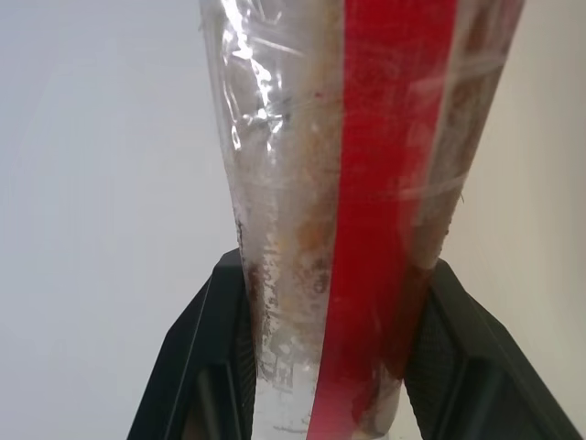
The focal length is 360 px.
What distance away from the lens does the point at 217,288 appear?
71 millimetres

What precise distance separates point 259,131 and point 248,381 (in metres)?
0.048

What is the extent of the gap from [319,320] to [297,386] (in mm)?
19

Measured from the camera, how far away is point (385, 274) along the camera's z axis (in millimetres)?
61

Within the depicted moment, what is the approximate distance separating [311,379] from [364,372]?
1.1 centimetres

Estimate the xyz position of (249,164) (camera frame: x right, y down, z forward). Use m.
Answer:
(-0.007, -0.010, 0.061)

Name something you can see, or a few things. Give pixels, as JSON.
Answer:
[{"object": "bottle", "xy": [348, 183]}]

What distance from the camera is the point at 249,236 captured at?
0.066 m

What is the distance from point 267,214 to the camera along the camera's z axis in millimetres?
62

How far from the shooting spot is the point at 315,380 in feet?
0.237

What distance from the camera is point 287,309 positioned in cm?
6.6

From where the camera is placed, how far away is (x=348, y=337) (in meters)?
0.066

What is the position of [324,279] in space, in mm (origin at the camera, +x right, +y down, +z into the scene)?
(5, 10, 61)

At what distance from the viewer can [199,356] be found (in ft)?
0.197

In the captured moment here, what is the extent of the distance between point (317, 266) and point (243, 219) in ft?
0.054
